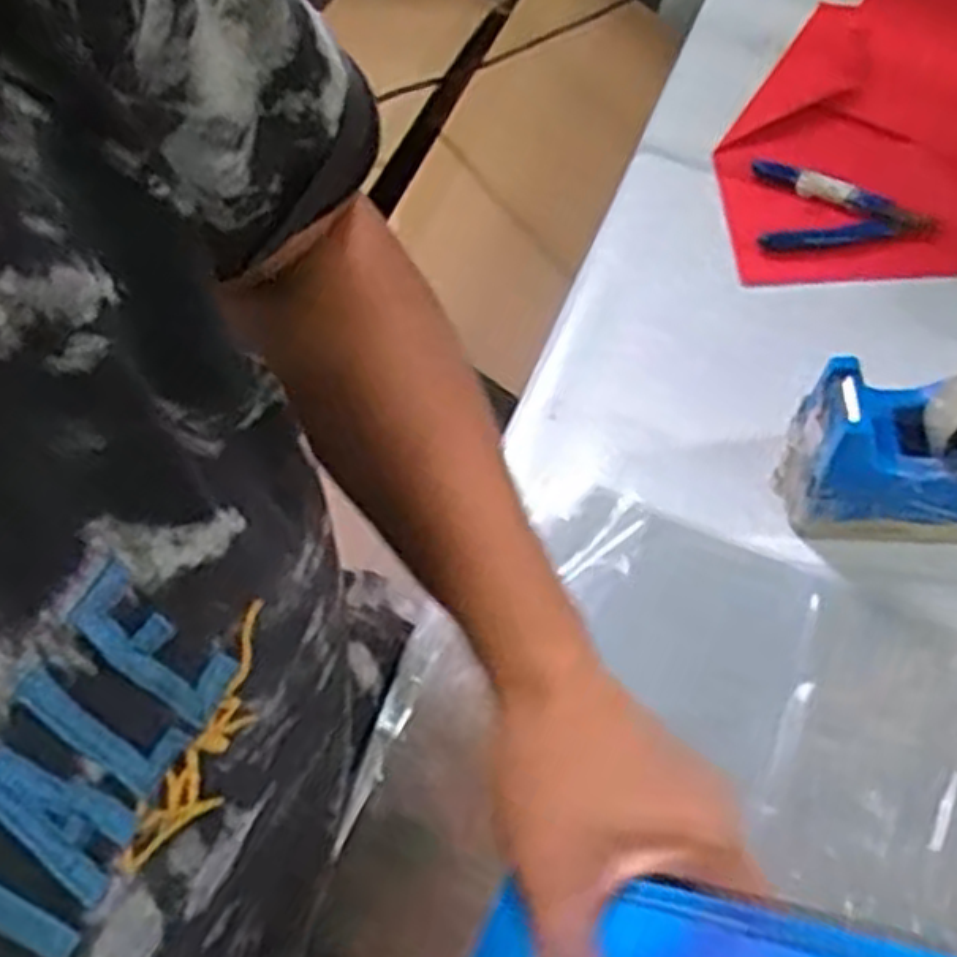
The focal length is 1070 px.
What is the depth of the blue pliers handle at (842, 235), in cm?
67.2
